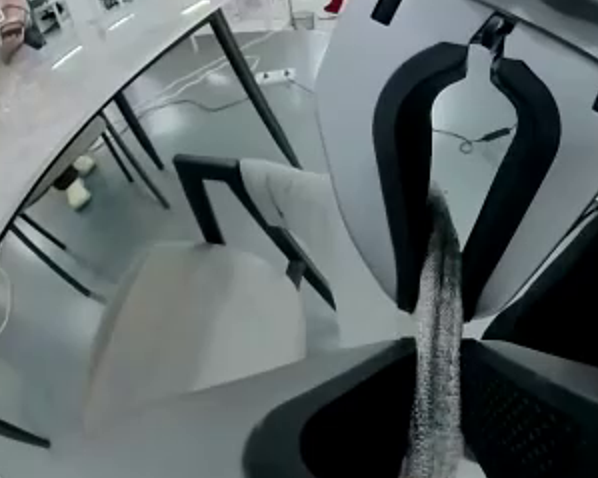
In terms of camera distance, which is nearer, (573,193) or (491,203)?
(573,193)

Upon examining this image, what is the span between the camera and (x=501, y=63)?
67 millimetres

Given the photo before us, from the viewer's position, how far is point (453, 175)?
1173mm

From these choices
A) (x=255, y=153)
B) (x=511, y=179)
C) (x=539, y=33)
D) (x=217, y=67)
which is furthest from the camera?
(x=217, y=67)

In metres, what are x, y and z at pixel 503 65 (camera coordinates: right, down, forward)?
(0.058, -0.054, 0.067)

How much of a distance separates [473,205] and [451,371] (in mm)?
1210

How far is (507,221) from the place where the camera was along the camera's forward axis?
0.277 feet

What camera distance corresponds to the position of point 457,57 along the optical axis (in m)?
0.072

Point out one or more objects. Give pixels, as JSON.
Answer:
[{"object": "seat", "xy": [195, 307]}]

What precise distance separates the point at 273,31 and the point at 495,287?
284.9 centimetres

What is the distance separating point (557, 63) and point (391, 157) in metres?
0.063

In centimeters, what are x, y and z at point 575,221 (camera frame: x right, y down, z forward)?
(8.9, -0.3, 7.1)

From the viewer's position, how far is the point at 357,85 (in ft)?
0.300

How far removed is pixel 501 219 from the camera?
0.086m

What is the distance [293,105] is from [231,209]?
0.698m

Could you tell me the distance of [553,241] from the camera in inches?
3.05

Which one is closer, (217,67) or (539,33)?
(539,33)

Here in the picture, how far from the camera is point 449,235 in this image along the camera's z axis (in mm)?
102
